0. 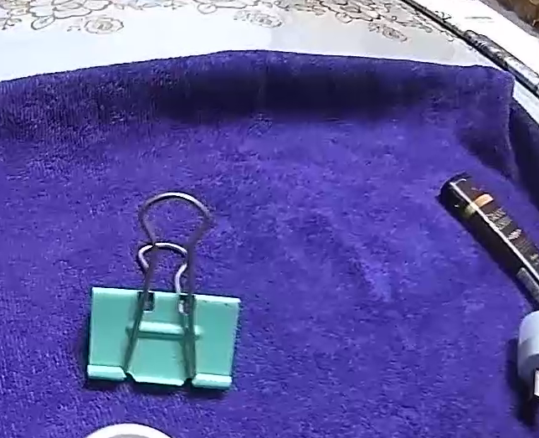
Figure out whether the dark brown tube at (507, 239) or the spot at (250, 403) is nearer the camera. The spot at (250, 403).
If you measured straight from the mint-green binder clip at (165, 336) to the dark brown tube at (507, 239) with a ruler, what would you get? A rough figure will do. 162 mm.
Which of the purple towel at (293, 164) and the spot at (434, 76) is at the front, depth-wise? The purple towel at (293, 164).
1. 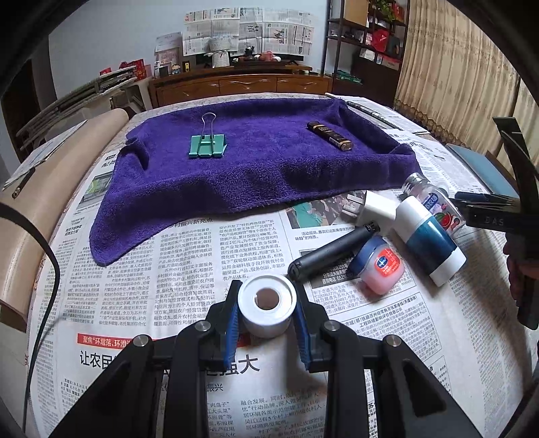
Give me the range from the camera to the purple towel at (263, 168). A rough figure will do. 154 mm.
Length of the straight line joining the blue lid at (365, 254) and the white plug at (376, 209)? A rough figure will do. 44 mm.
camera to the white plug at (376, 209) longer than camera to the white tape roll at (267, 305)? Yes.
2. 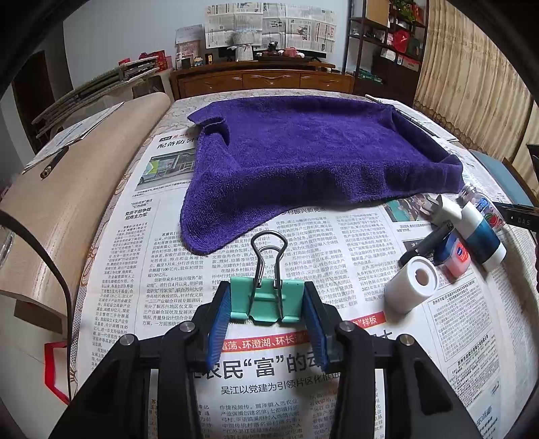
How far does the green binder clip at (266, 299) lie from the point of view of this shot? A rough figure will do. 109 mm.
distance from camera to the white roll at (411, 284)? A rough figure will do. 96 mm.
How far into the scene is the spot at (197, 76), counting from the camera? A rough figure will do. 1423 mm.
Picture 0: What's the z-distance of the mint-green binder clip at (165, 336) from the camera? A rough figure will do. 136 mm.
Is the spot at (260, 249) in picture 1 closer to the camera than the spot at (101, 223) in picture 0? Yes.
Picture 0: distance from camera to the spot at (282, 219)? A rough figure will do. 199 mm.
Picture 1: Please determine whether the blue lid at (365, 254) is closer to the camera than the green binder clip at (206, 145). Yes.
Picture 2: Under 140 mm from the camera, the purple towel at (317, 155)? No.
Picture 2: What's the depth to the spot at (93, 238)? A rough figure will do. 152 mm.
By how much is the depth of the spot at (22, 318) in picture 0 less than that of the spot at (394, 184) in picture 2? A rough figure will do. 27 mm.
